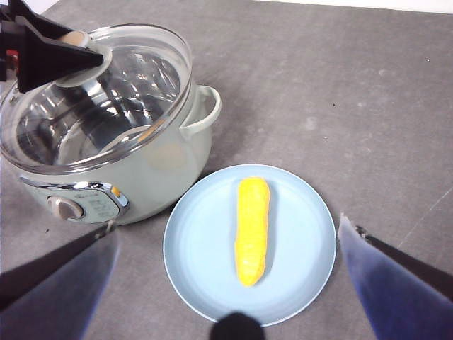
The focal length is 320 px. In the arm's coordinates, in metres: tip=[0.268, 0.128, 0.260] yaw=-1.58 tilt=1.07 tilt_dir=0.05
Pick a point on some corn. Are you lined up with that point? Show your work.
Corn: at (252, 227)
Spot straight below the gripper: below the image
Gap right in the image ≈ 0.002 m
Gap up in the image ≈ 0.114 m
Image right, in the arm's axes = (cos(yaw), sin(yaw)) = (cos(-1.58), sin(-1.58)) = (-0.009, -1.000)
Image up, in the arm's axes = (-sin(yaw), cos(yaw)) = (1.000, -0.009)
Move = gap right * image right + gap up * image up = 0.002 * (-0.009, -1.000) + 0.114 * (1.000, -0.009) = (0.114, -0.003) m
New position = tip + move = (0.268, 0.128) + (0.114, -0.003) = (0.382, 0.125) m
Distance to move = sqrt(0.114^2 + (-0.003)^2) = 0.114 m
Lined up (within 0.02 m)? 0.114 >= 0.02, so no
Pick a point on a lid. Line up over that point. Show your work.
Lid: at (106, 106)
Spot straight below the gripper: below the image
Gap right in the image ≈ -0.204 m
Gap up in the image ≈ 0.304 m
Image right, in the arm's axes = (cos(yaw), sin(yaw)) = (cos(-1.58), sin(-1.58)) = (-0.009, -1.000)
Image up, in the arm's axes = (-sin(yaw), cos(yaw)) = (1.000, -0.009)
Move = gap right * image right + gap up * image up = -0.204 * (-0.009, -1.000) + 0.304 * (1.000, -0.009) = (0.306, 0.201) m
New position = tip + move = (0.268, 0.128) + (0.306, 0.201) = (0.574, 0.329) m
Distance to move = sqrt(0.306^2 + 0.201^2) = 0.366 m
Lined up before moving (within 0.02 m)? 0.366 >= 0.02, so no
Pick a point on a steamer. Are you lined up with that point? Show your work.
Steamer: at (170, 156)
Spot straight below the gripper: below the image
Gap right in the image ≈ -0.086 m
Gap up in the image ≈ 0.175 m
Image right, in the arm's axes = (cos(yaw), sin(yaw)) = (cos(-1.58), sin(-1.58)) = (-0.009, -1.000)
Image up, in the arm's axes = (-sin(yaw), cos(yaw)) = (1.000, -0.009)
Move = gap right * image right + gap up * image up = -0.086 * (-0.009, -1.000) + 0.175 * (1.000, -0.009) = (0.176, 0.084) m
New position = tip + move = (0.268, 0.128) + (0.176, 0.084) = (0.444, 0.212) m
Distance to move = sqrt(0.176^2 + 0.084^2) = 0.195 m
Lined up (within 0.02 m)? 0.195 >= 0.02, so no
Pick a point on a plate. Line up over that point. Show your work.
Plate: at (204, 248)
Spot straight below the gripper: below the image
Gap right in the image ≈ -0.058 m
Gap up in the image ≈ 0.109 m
Image right, in the arm's axes = (cos(yaw), sin(yaw)) = (cos(-1.58), sin(-1.58)) = (-0.009, -1.000)
Image up, in the arm's axes = (-sin(yaw), cos(yaw)) = (1.000, -0.009)
Move = gap right * image right + gap up * image up = -0.058 * (-0.009, -1.000) + 0.109 * (1.000, -0.009) = (0.110, 0.057) m
New position = tip + move = (0.268, 0.128) + (0.110, 0.057) = (0.378, 0.185) m
Distance to move = sqrt(0.110^2 + 0.057^2) = 0.124 m
Lined up before moving (within 0.02 m)? 0.124 >= 0.02, so no
